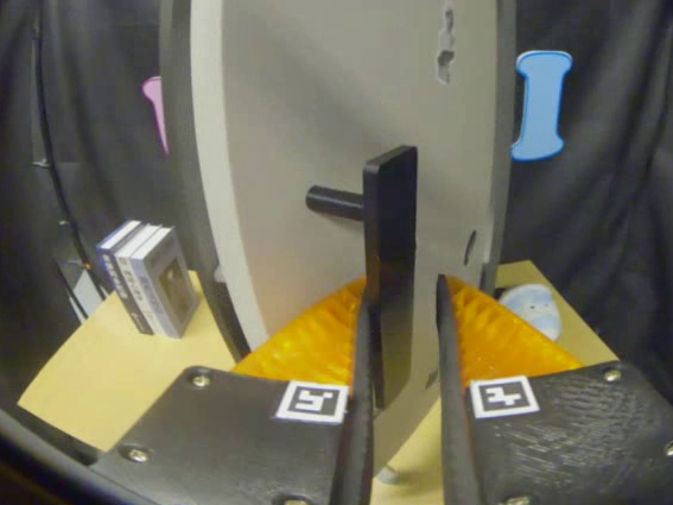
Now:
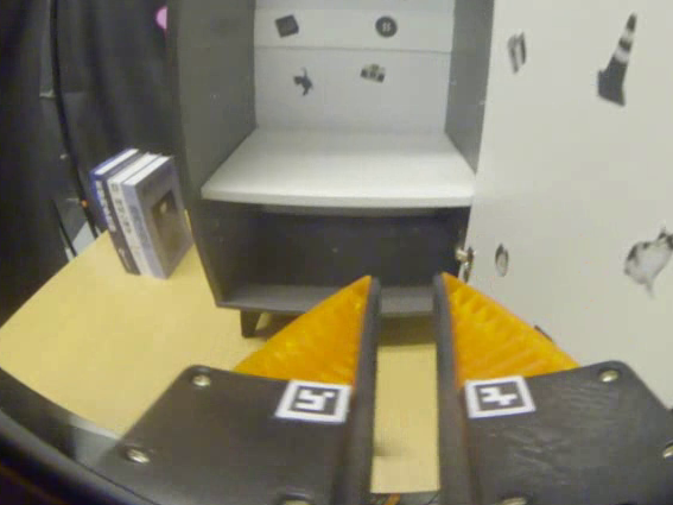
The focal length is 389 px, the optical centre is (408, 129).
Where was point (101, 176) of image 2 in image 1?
[108, 250]
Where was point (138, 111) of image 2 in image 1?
[134, 181]
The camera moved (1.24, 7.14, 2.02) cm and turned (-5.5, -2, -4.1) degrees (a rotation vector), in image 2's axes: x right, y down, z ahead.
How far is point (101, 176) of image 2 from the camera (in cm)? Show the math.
Match in image 1: (108, 250)
Lens distortion: too large to triangulate
Estimated depth ≈ 56.2 cm
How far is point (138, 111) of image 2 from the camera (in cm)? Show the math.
Match in image 1: (134, 181)
Lens distortion: too large to triangulate
Estimated depth ≈ 80.5 cm
